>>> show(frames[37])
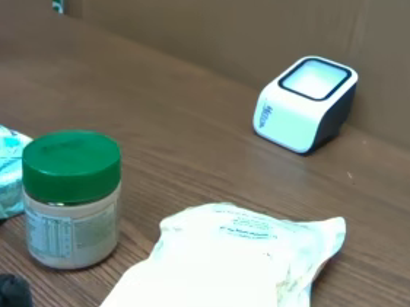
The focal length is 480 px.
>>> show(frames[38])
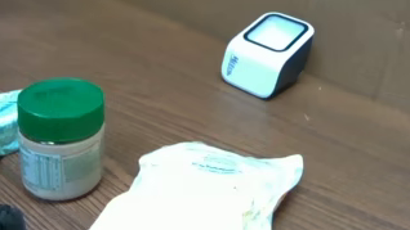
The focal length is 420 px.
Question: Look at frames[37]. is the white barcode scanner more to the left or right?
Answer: right

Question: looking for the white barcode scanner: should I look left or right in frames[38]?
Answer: right

